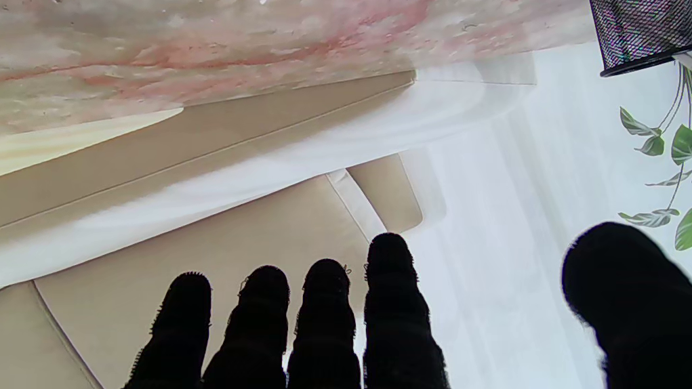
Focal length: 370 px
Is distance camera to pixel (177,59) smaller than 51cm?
Yes
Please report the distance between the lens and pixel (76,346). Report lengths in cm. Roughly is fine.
Depth: 41cm.
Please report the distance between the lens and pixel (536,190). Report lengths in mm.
It's about 702mm away.
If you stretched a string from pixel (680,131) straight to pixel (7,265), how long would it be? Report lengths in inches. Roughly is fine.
~48in
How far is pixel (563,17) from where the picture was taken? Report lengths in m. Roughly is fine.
I'd estimate 0.51m.
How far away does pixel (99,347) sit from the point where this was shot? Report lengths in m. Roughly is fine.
About 0.42m.
